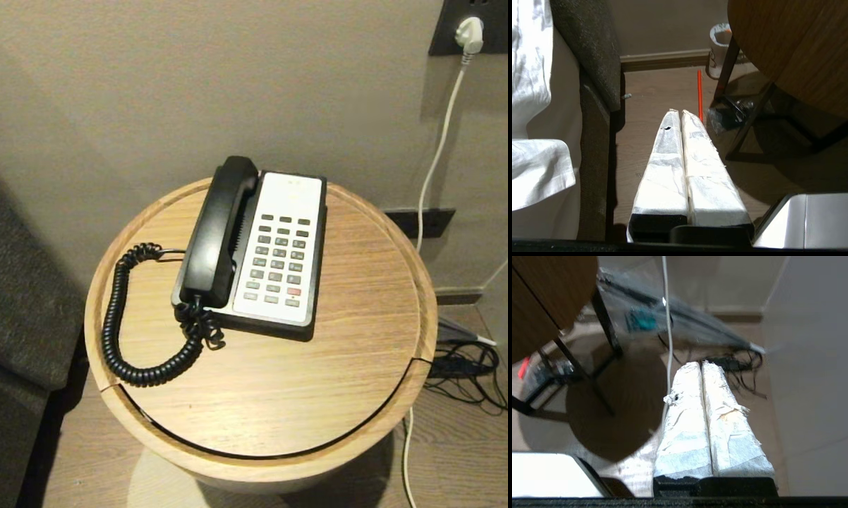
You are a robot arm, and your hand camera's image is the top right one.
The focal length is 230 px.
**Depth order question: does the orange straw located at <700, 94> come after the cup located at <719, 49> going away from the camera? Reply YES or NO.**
YES

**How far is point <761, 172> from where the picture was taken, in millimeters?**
The distance between the lens and point <761, 172> is 734 mm.

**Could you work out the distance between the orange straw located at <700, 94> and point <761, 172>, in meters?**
The orange straw located at <700, 94> and point <761, 172> sit about 0.358 m from each other.

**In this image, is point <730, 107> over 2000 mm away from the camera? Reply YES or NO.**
NO

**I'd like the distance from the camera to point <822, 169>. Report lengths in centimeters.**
From where the picture was taken, point <822, 169> is about 73.3 cm away.

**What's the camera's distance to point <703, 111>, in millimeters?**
From the viewpoint of this photo, point <703, 111> is 858 mm away.

